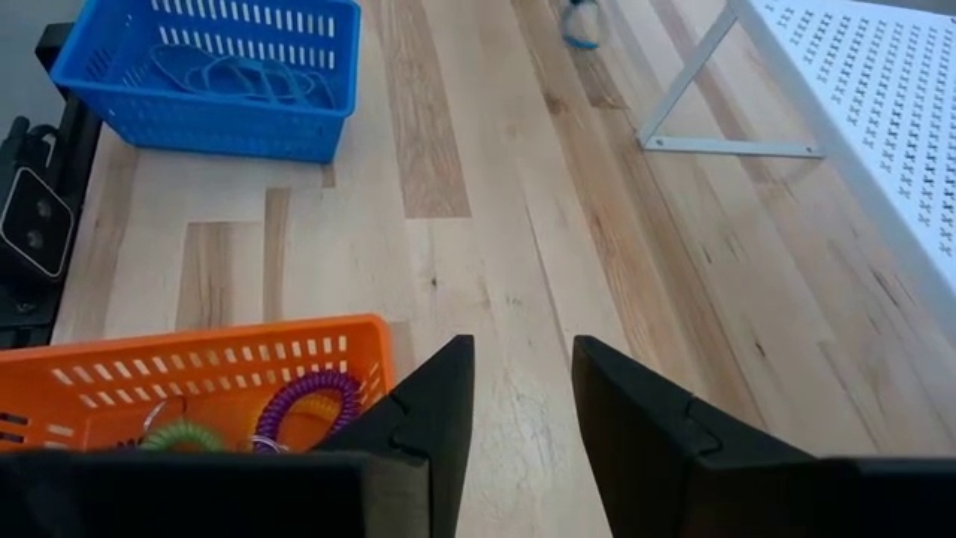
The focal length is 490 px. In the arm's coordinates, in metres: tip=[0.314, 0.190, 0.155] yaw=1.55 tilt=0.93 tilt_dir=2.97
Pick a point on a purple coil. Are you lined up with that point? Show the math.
Purple coil: pixel (306, 396)
Where the gripper would land if lowered vertically: (433, 476)
Error right in the image ~ -0.068 m
Error up in the image ~ 0.032 m
Image right, in the arm's axes = (cos(yaw), sin(yaw)) = (cos(1.55), sin(1.55)) = (0.021, 1.000)
Image up, in the arm's axes = (-sin(yaw), cos(yaw)) = (-1.000, 0.021)
Move = error right * image right + error up * image up = -0.068 * (0.021, 1.000) + 0.032 * (-1.000, 0.021) = (-0.033, -0.067) m
Target = tip + move = (0.314, 0.190) + (-0.033, -0.067) = (0.281, 0.123) m
Distance to move = sqrt((-0.033)**2 + (-0.067)**2) = 0.075 m
Lined up (within 0.02 m)? 0.075 >= 0.02, so no
